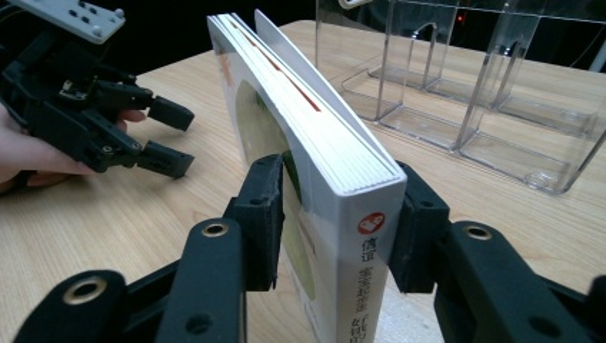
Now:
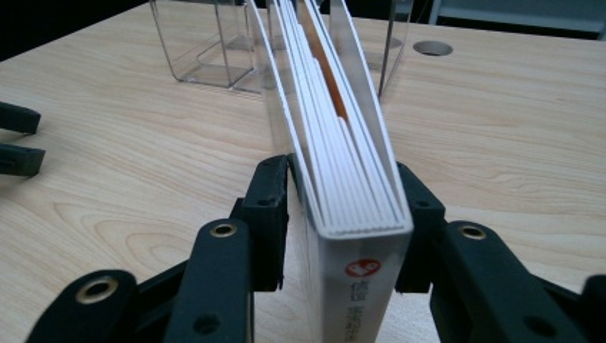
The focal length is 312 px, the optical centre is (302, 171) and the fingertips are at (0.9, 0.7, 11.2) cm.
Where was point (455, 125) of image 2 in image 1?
out of view
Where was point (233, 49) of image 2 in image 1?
[379, 79]
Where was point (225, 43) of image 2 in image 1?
[370, 72]
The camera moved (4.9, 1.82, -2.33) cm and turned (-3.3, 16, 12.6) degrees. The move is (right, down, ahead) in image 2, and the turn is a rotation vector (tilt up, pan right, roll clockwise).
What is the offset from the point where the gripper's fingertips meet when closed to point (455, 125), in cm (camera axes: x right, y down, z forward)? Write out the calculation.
Match in image 1: out of view, so can't triangulate
Depth: about 28.2 cm
Right of the camera = (x - centre x) * depth / focal length = (455 - 302) * 28.2 / 312 = 13.8 cm
Down from the camera = (y - centre y) * depth / focal length = (125 - 171) * 28.2 / 312 = -4.2 cm
Offset = (right, down, depth) - fingertips = (13.8, -4.2, 28.2) - (0.9, 0.7, 11.2) = (12.9, -4.9, 17.0) cm
Would the fingertips close on that exact spot? no
